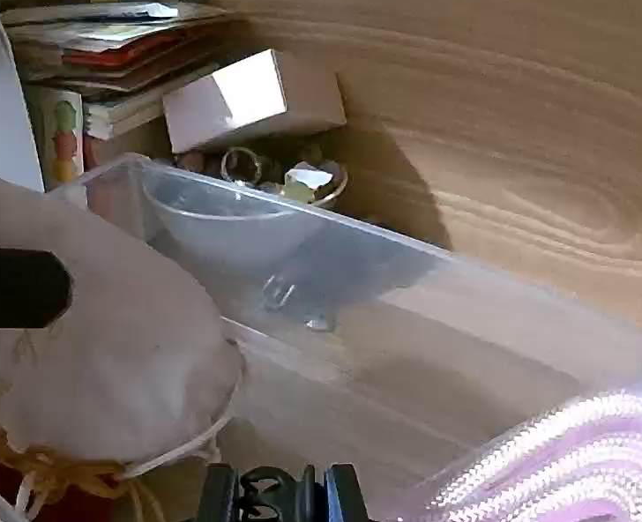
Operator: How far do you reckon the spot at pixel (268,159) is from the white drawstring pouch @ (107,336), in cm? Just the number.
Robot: 16
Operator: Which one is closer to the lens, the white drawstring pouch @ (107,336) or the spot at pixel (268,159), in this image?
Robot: white drawstring pouch @ (107,336)
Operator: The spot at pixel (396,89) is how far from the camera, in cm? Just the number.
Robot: 30
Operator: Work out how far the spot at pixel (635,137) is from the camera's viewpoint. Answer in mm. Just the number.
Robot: 246
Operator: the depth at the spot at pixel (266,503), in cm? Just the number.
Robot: 11
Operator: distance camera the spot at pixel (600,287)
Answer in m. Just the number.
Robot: 0.29
